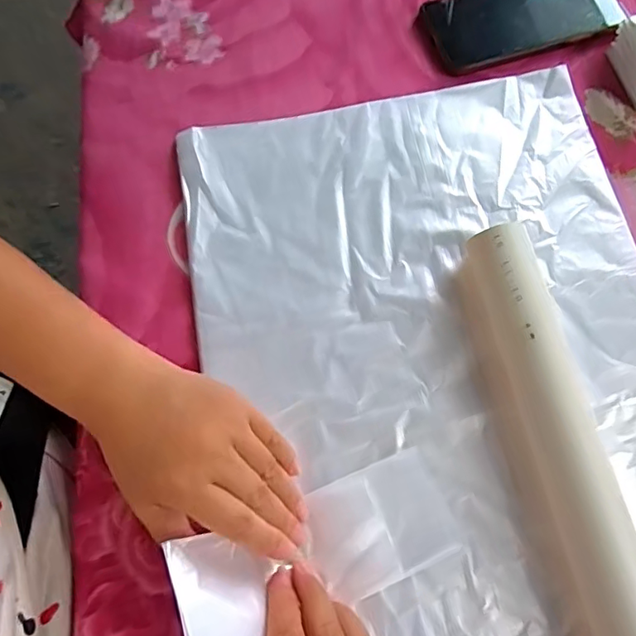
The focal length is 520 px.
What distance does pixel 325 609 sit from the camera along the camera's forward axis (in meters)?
0.273

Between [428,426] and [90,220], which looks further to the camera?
[90,220]

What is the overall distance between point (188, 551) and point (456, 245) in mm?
248

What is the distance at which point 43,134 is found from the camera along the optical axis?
1.095 m

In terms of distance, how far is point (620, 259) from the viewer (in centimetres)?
34.2

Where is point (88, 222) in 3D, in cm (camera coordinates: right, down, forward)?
(-16.9, -7.2, 39.2)

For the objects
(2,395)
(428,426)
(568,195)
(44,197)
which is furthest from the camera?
(44,197)

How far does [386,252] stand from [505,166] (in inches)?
4.42

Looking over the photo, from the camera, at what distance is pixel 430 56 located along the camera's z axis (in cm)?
40.8

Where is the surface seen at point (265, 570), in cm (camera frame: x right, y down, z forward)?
(-2.9, 14.1, 30.0)

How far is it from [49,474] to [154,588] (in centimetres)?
10.7

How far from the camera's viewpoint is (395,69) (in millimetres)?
409

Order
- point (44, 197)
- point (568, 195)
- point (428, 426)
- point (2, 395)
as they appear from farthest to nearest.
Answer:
point (44, 197), point (2, 395), point (568, 195), point (428, 426)

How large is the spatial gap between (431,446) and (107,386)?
0.626ft

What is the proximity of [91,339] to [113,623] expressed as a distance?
0.536ft

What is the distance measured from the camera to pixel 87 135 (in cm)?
41.2

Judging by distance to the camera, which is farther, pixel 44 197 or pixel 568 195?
pixel 44 197

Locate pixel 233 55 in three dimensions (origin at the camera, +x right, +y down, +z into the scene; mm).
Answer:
(-69, -217, 420)

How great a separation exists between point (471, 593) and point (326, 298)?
196 millimetres

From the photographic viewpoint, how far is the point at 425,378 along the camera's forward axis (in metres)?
0.330

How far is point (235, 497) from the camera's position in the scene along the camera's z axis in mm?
270

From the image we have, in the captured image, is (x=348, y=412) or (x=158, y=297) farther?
(x=158, y=297)

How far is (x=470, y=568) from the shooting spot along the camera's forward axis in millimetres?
300
